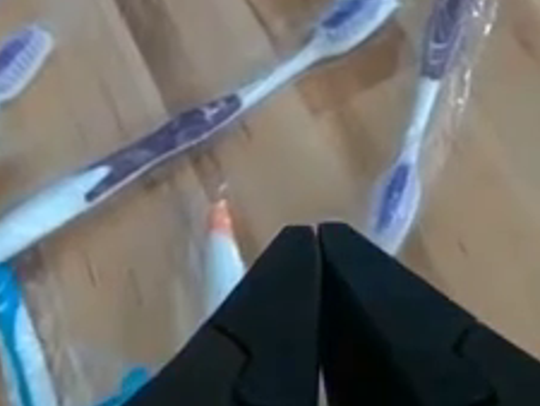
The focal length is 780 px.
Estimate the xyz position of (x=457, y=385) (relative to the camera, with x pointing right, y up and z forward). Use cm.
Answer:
(1.5, -1.4, 6.4)

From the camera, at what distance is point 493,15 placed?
267 millimetres

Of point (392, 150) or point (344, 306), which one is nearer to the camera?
point (344, 306)

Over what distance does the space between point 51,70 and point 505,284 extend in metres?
0.176

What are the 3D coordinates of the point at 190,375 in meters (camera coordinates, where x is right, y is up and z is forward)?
(-0.007, -0.014, 0.065)

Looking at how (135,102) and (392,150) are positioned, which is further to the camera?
(135,102)

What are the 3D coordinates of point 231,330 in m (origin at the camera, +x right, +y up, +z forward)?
(-0.004, -0.011, 0.073)

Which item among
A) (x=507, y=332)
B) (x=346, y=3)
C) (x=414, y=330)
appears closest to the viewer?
(x=414, y=330)

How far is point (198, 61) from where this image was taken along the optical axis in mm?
279

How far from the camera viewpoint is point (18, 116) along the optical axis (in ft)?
0.924

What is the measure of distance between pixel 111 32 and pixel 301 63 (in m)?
0.075

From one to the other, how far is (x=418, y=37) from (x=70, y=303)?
14.8 cm

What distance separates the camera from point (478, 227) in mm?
243

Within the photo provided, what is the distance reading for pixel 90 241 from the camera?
0.855 feet

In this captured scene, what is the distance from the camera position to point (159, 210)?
0.856 feet

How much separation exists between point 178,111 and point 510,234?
0.385 ft

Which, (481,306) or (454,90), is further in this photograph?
(454,90)

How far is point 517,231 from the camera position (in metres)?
0.241

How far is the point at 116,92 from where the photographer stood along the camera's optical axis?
28.0 centimetres

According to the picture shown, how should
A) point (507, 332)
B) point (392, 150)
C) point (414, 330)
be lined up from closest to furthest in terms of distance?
point (414, 330) < point (507, 332) < point (392, 150)

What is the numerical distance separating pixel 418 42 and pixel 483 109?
3.3 cm

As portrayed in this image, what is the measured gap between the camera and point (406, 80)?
0.263 meters

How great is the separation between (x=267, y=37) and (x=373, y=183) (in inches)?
2.69
